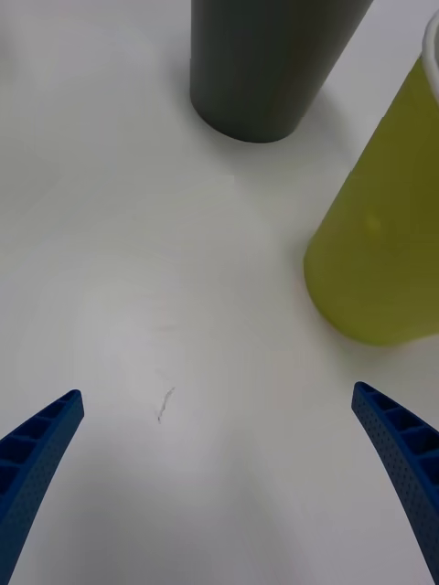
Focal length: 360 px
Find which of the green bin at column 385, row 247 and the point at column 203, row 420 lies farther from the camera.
point at column 203, row 420
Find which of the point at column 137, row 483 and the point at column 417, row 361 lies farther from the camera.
point at column 417, row 361
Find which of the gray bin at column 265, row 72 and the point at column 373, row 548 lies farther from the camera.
gray bin at column 265, row 72
